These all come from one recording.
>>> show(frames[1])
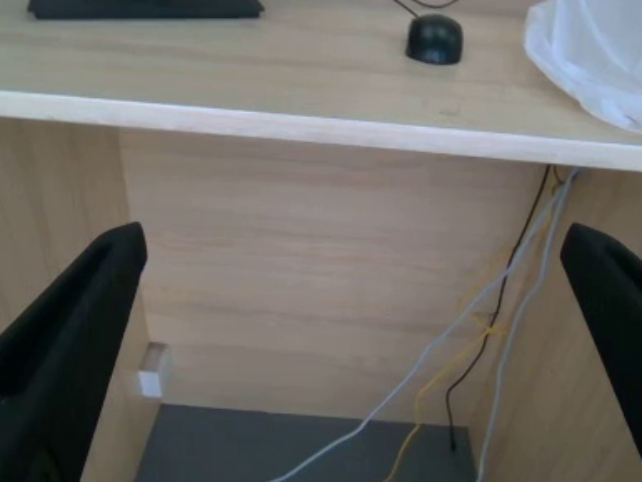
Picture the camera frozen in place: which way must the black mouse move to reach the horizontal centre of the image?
left
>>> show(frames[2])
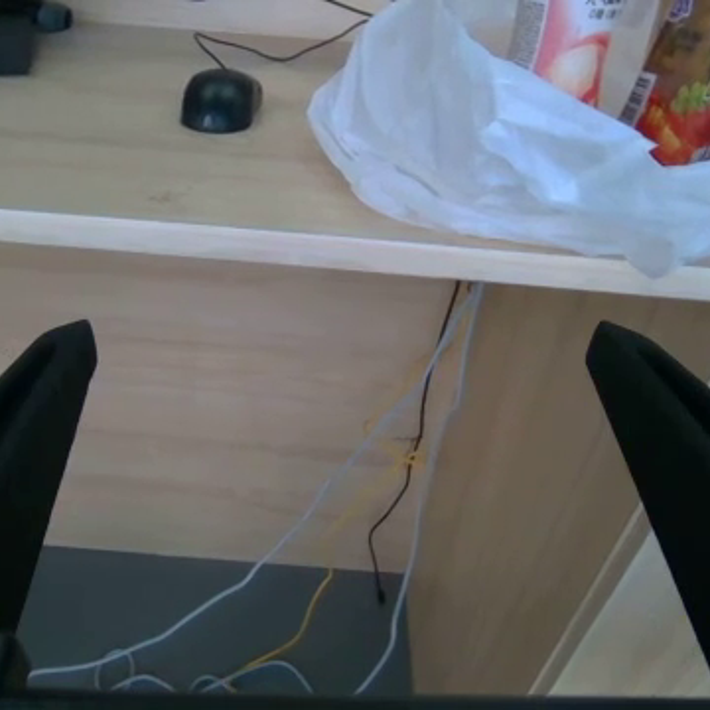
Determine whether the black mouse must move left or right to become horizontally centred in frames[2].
right
